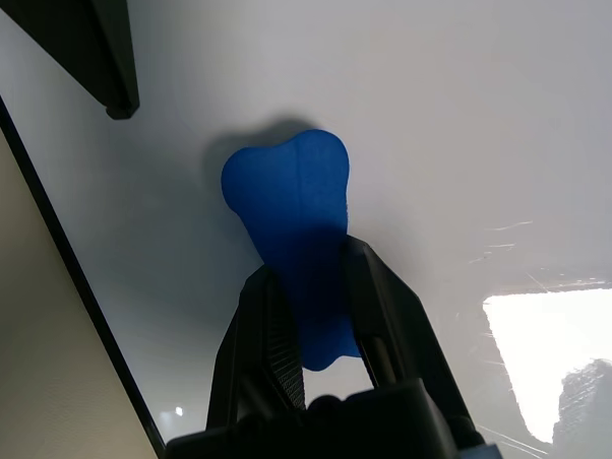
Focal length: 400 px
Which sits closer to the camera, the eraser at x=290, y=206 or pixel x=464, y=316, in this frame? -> The eraser at x=290, y=206
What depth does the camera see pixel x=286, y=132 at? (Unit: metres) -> 0.14 metres
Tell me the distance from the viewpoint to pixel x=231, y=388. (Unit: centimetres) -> 9 centimetres
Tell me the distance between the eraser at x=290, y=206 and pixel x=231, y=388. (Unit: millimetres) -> 57 millimetres
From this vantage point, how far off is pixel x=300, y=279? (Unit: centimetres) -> 13 centimetres
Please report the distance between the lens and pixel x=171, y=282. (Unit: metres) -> 0.16 metres
